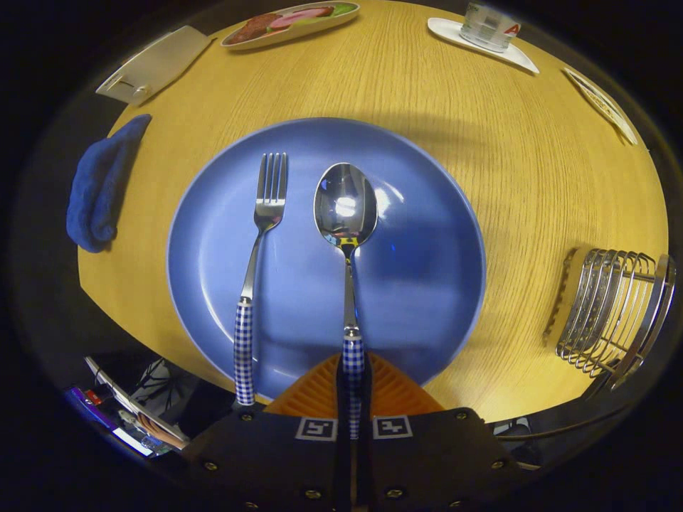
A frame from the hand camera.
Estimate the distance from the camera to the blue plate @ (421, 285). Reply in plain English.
13 cm, roughly.
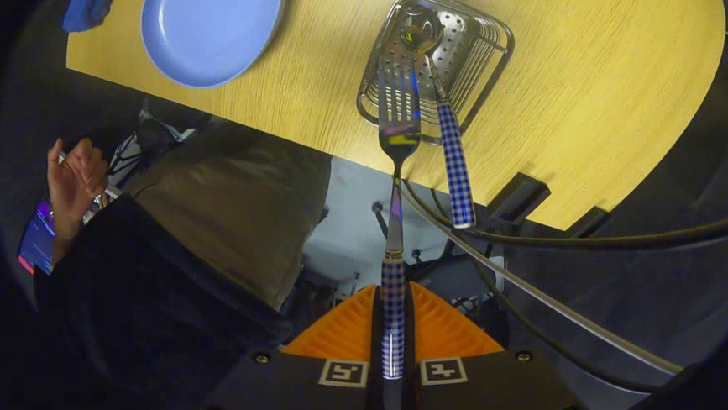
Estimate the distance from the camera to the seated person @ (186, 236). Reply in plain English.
29 cm, roughly.
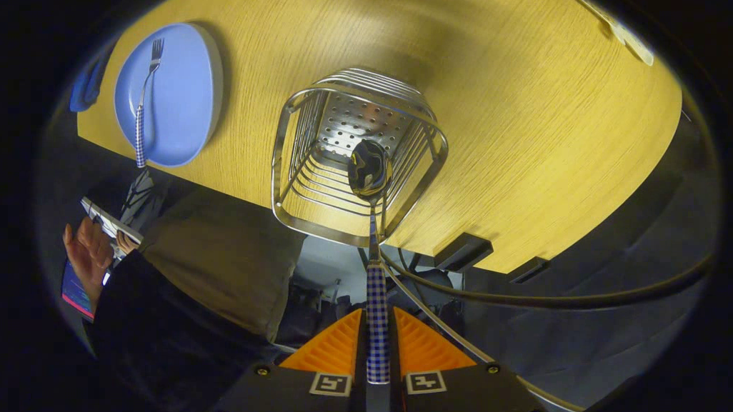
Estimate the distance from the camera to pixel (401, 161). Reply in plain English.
21 cm, roughly.
